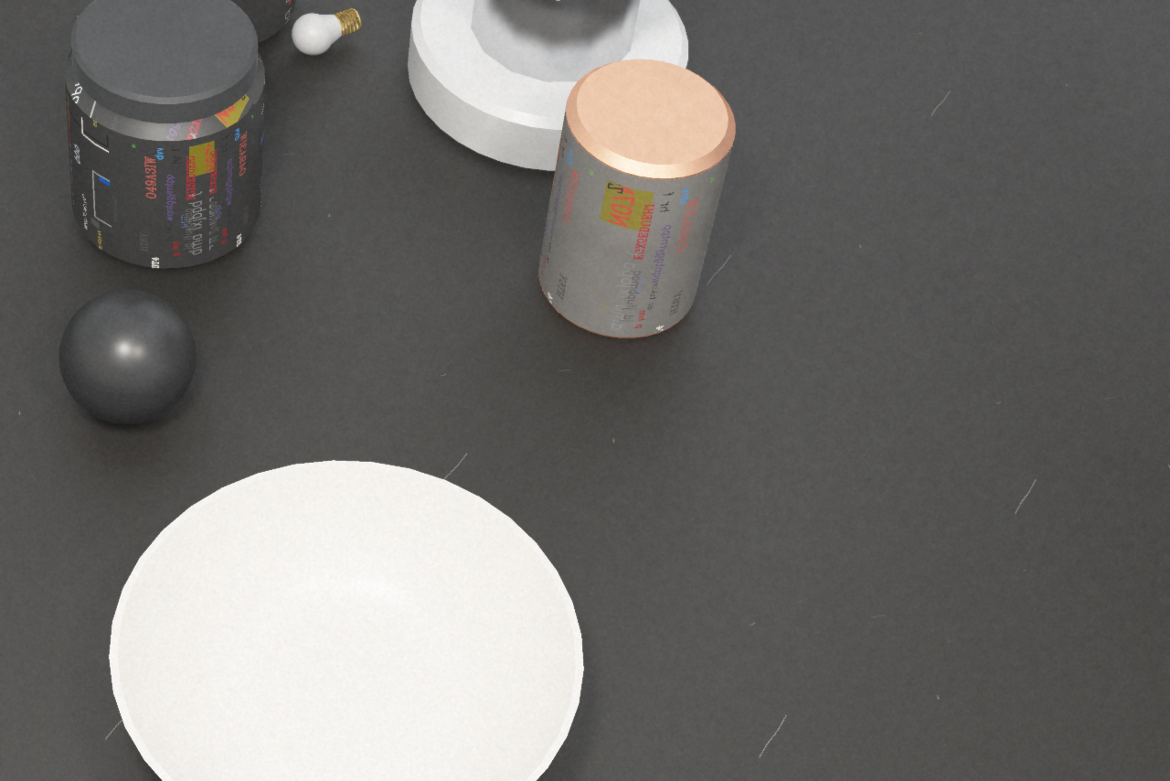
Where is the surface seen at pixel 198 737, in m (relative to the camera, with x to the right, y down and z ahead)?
(-0.146, 0.132, 0.860)

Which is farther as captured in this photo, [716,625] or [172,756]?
[716,625]

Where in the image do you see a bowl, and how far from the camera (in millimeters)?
(345,635), 908 millimeters

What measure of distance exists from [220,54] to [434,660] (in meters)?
0.277

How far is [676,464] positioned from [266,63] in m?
0.306

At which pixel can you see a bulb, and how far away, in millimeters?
(323, 30), 1118 millimeters

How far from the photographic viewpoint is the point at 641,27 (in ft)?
3.688

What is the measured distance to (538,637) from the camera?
0.889 metres

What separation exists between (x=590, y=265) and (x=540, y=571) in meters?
0.167

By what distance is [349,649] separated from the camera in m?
0.904

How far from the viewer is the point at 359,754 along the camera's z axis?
0.873 meters

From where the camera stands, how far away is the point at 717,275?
1.070 meters

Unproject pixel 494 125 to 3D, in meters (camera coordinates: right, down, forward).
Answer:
(-0.043, -0.126, 1.079)

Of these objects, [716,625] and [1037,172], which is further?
[1037,172]

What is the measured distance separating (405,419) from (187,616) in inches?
5.90

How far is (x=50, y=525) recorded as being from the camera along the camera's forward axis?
92.8 centimetres

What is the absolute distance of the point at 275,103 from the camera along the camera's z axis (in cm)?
110.5

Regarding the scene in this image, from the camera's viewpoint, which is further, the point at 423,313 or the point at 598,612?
the point at 423,313

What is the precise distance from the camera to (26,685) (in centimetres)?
87.8
